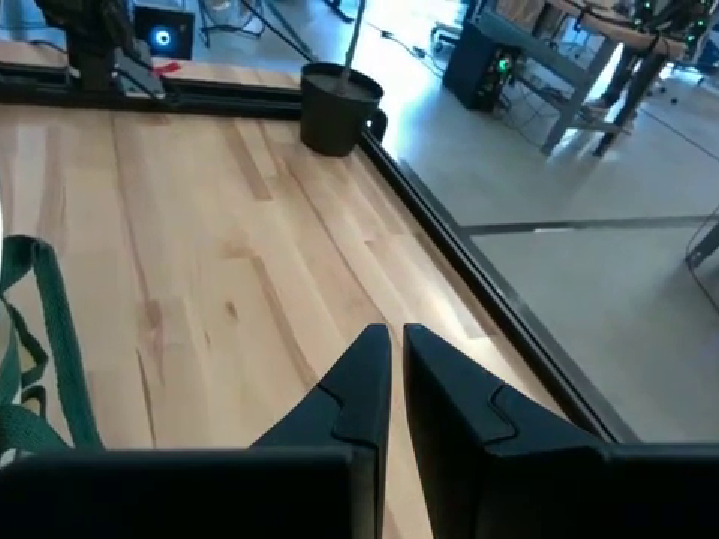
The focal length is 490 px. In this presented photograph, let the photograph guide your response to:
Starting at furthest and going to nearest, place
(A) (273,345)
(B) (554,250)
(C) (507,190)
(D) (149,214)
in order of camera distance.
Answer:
(C) (507,190), (B) (554,250), (D) (149,214), (A) (273,345)

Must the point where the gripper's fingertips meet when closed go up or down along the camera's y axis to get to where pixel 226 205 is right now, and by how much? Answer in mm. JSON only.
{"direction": "up", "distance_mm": 90}

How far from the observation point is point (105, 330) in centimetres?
39.4

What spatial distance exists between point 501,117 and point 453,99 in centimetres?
36.9

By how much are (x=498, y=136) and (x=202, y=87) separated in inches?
111.74

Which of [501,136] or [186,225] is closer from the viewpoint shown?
[186,225]

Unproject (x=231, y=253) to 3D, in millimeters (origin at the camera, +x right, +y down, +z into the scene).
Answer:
(-131, -16, 502)

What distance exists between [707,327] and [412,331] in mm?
2710

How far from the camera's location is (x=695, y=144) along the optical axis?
4331 mm

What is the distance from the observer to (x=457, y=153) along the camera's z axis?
2863 mm

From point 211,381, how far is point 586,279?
2218 mm

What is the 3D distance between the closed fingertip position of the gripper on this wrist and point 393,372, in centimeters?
34.5

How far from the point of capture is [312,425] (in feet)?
0.209

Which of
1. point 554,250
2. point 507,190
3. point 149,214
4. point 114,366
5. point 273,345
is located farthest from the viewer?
point 507,190

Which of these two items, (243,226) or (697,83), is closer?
(243,226)

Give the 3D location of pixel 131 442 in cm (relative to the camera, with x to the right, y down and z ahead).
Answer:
(-15.7, 11.9, 33.5)

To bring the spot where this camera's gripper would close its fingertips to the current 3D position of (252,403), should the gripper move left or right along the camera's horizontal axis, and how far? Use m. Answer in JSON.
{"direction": "left", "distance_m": 0.094}

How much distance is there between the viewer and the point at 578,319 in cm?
203.2

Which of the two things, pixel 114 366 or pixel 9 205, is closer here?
pixel 114 366

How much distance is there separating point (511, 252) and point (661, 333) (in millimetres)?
727

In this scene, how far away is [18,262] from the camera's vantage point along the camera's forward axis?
251mm

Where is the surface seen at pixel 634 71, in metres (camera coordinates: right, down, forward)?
(1.828, -1.319, 3.217)

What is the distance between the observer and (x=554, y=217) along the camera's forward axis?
2616 mm

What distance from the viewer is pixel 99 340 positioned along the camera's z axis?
0.385 metres

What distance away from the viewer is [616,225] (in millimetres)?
2776

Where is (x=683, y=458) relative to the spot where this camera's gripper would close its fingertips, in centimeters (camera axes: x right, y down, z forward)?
(1.4, -0.4, -7.3)

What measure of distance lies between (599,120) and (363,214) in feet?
10.707
